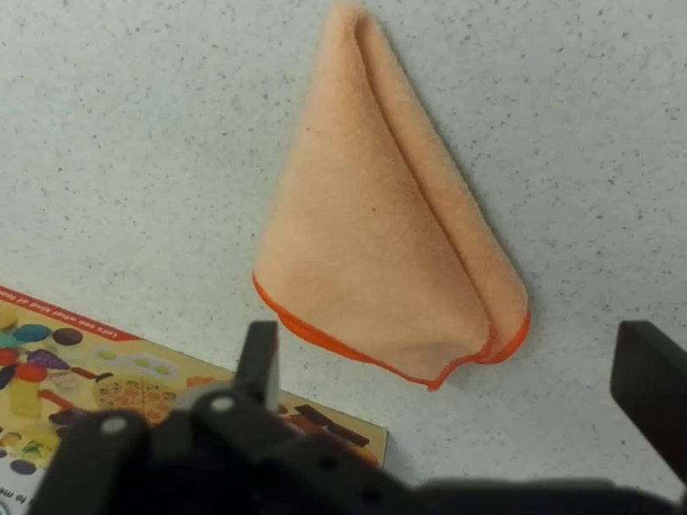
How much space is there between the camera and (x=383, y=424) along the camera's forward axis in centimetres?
37.0

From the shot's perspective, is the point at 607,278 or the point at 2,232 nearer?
the point at 607,278

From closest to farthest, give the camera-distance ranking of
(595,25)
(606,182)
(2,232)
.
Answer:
(595,25) < (606,182) < (2,232)

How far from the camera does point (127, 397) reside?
0.33 m

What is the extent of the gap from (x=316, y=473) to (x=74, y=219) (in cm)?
29.1

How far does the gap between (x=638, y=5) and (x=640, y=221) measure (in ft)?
0.31

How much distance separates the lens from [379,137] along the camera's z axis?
27.4 cm

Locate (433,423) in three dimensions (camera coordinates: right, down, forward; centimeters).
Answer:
(5.2, 9.7, 36.3)

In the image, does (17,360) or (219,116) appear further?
(17,360)

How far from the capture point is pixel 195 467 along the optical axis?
0.11m

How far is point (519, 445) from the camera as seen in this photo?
360 mm

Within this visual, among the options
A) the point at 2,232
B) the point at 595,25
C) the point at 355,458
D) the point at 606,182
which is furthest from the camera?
the point at 2,232

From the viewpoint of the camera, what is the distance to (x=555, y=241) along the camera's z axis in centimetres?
29.8

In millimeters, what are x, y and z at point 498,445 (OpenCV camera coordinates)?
(89, 109, 362)

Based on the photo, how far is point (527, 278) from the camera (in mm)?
310

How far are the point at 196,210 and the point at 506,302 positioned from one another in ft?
0.53

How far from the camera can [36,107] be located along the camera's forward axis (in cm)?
30.9

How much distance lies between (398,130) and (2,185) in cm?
22.0

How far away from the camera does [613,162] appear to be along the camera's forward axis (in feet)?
0.91

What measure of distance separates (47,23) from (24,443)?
19.8 cm

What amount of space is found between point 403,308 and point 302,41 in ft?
0.43

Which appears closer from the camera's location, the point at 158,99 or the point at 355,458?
the point at 355,458

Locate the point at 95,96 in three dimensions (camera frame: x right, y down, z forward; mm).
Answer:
(-122, -79, 302)
